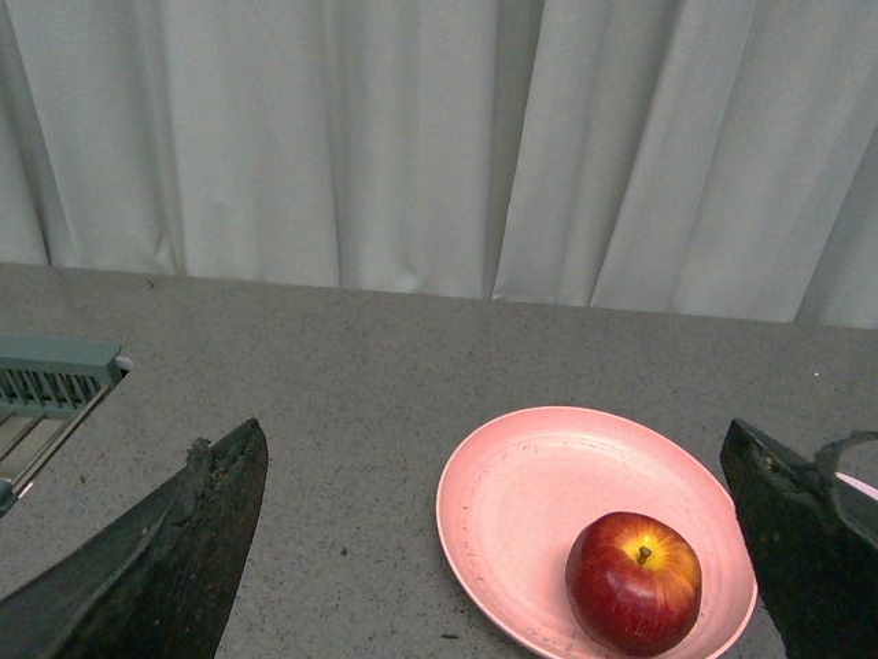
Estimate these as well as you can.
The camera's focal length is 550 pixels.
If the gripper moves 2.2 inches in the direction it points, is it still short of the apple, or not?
Yes
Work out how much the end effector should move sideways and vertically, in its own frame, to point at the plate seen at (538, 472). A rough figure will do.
It's 3 inches right and 10 inches down.
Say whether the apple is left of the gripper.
No
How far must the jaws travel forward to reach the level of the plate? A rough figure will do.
Still 10 inches.
